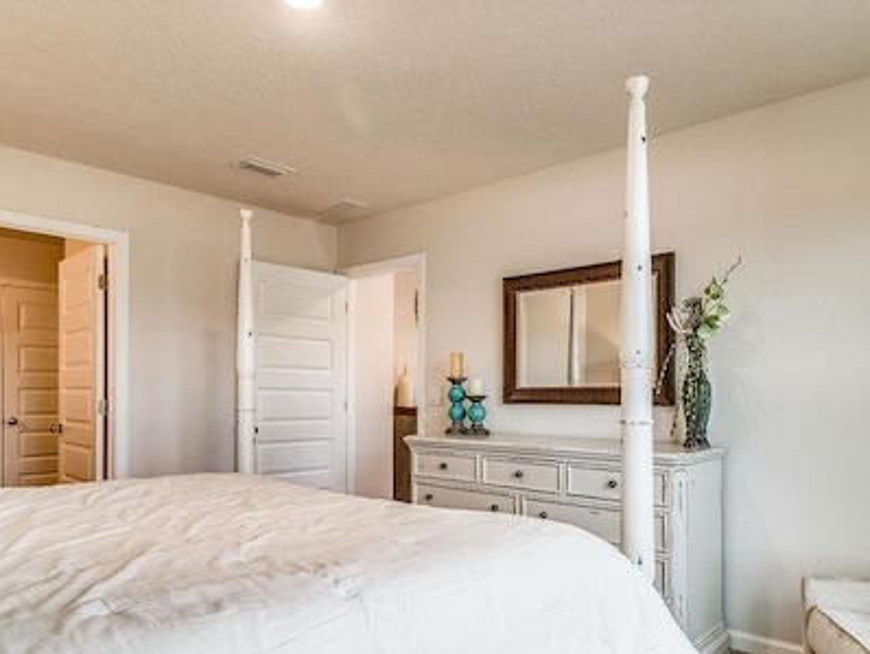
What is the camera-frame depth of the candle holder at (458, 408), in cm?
399.0
